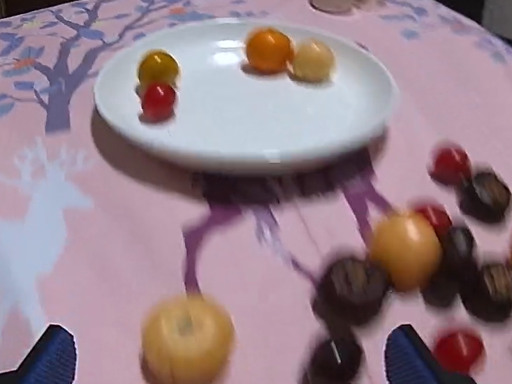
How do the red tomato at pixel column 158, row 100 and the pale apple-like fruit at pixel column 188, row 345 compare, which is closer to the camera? The pale apple-like fruit
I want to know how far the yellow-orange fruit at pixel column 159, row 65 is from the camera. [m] 0.358 meters
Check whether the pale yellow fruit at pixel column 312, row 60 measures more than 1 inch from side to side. Yes
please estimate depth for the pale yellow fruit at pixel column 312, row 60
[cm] 37.6 centimeters
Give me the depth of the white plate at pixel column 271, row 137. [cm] 33.2 centimeters
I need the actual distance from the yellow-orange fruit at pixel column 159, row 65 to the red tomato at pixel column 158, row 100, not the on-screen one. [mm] 50 millimeters
